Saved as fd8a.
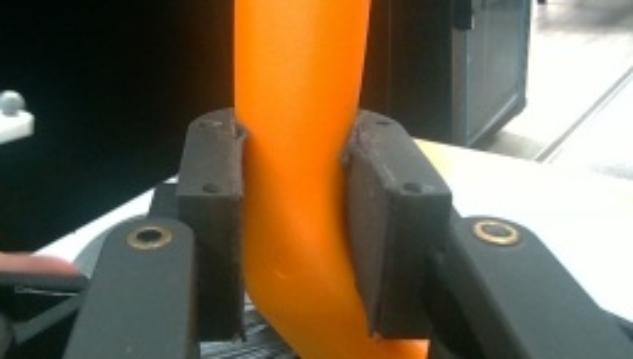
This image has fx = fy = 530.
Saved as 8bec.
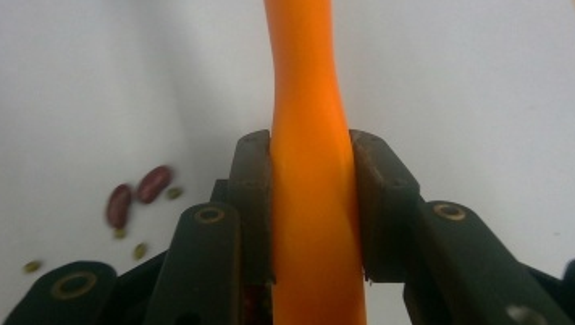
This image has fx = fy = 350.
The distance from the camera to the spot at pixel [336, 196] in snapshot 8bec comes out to 80 millimeters.
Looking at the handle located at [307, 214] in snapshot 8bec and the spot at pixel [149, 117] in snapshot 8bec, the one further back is the spot at pixel [149, 117] in snapshot 8bec.
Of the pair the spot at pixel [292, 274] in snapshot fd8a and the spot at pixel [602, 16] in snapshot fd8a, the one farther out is the spot at pixel [602, 16] in snapshot fd8a.
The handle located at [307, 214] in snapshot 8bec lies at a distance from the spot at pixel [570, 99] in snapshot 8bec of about 225 millimeters.
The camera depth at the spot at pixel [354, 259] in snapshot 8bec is 79 millimeters.
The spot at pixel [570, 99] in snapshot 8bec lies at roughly 217 millimeters from the camera.
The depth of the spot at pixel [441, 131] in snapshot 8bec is 181 millimeters.
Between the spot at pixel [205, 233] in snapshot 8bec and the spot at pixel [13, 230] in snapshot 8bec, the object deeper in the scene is the spot at pixel [13, 230] in snapshot 8bec.
